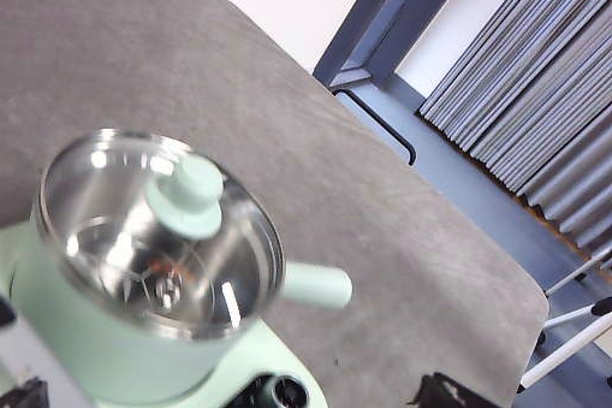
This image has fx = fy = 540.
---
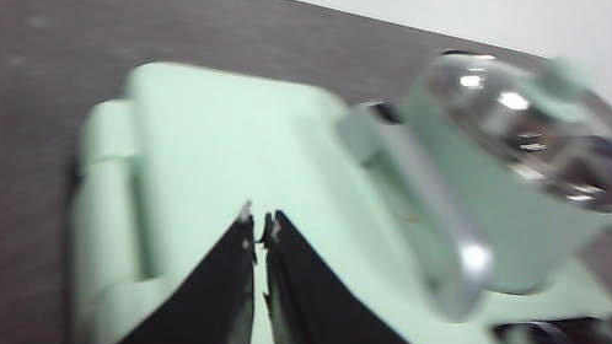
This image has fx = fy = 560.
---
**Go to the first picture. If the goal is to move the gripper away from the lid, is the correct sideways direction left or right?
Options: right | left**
right

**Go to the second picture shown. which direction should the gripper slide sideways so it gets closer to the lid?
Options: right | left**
right

